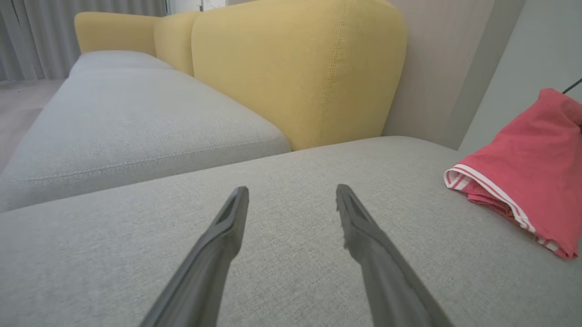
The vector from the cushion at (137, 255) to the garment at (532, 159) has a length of 45.8 centimetres.
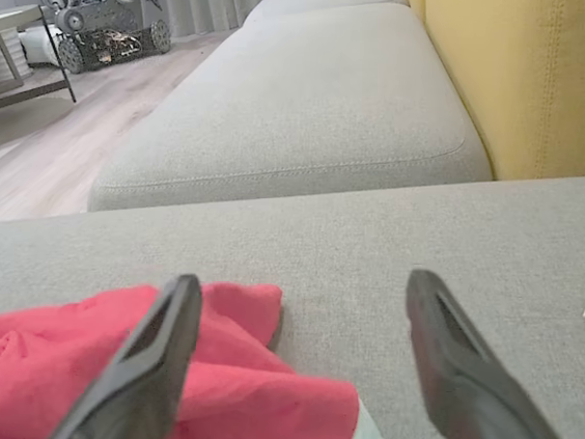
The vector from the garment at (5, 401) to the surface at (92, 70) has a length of 348.2 centimetres.
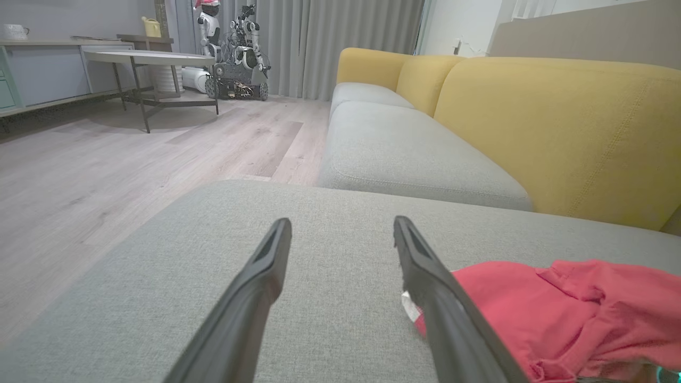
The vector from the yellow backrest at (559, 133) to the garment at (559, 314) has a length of 64.4 centimetres.
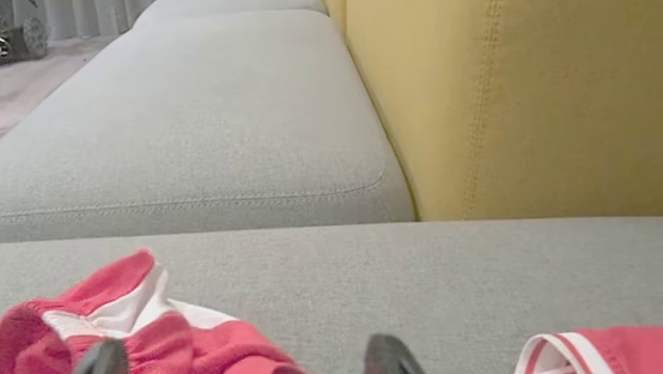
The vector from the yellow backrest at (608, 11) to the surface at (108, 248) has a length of 43.8 centimetres.
